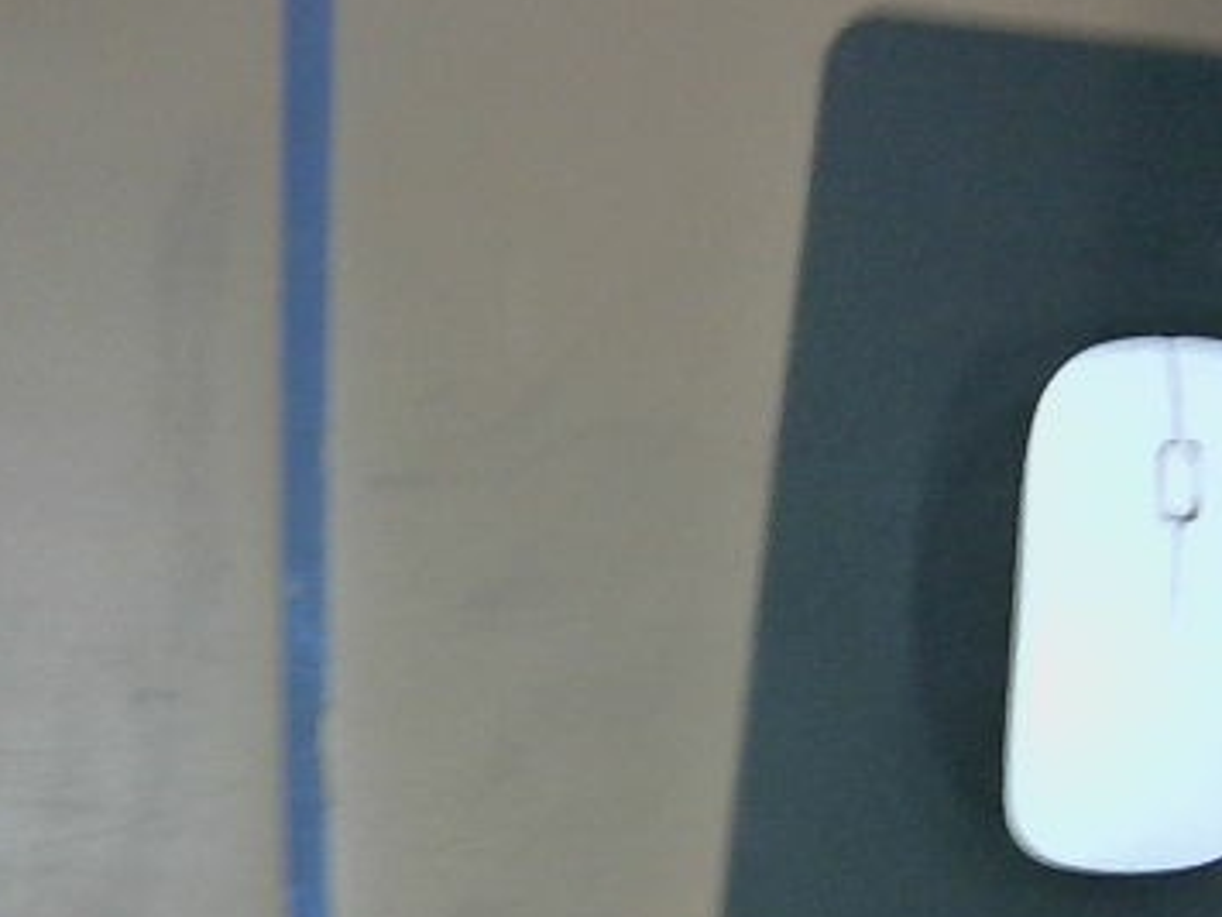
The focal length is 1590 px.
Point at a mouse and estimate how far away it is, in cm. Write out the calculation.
Location: (1165, 578)
Edges: (1148, 870), (1181, 339)
Span in the image = √((1181 - 1148)² + (870 - 339)²) = 532 px
Physical span ≈ 11.1 cm
Depth = focal length · physical span / span in the image = 1590 · 11.1 / 532 = 33.2 cm
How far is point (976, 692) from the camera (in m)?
0.34
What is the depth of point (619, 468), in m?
0.33
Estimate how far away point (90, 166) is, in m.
0.32
